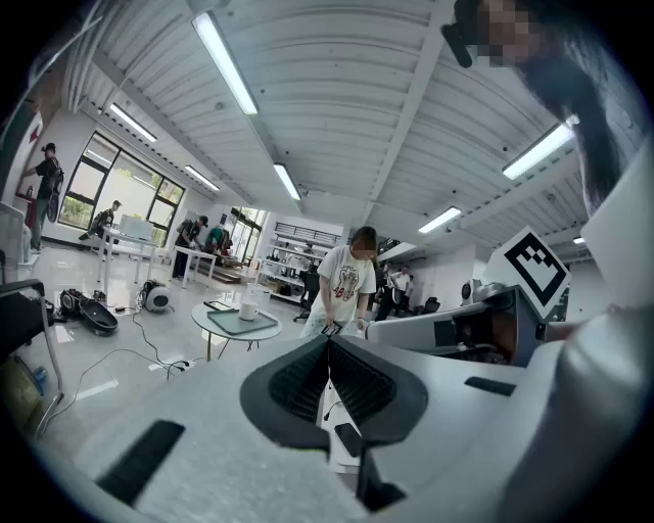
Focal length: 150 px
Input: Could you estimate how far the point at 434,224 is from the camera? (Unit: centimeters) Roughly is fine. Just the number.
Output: 261
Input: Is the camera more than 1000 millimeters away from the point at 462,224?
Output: Yes.
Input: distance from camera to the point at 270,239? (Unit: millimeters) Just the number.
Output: 4741
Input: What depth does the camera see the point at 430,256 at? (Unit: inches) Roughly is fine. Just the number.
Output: 200
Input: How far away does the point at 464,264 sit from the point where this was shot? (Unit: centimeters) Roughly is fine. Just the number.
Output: 368
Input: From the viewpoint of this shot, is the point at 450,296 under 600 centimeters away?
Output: Yes.
